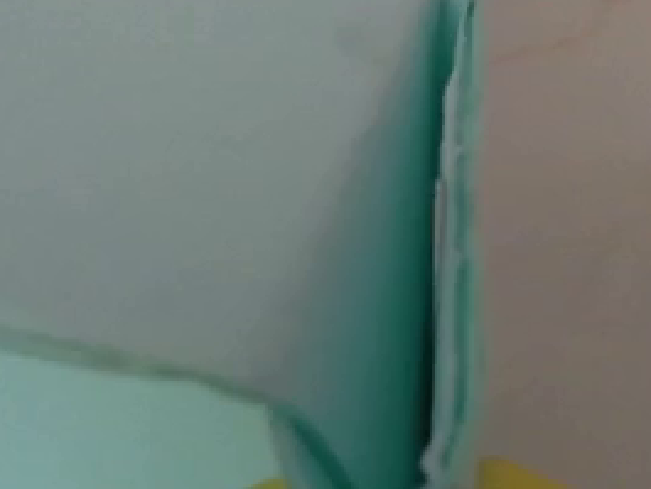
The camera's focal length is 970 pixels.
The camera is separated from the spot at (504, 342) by 14.9 cm.
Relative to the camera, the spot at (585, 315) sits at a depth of 14.7 cm.
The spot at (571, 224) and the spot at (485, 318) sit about 2.1 cm from each other.
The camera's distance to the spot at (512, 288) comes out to 15.1 cm.
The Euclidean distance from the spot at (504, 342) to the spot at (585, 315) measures 1.3 cm.
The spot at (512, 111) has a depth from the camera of 16.0 cm.
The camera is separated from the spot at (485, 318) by 14.9 cm.
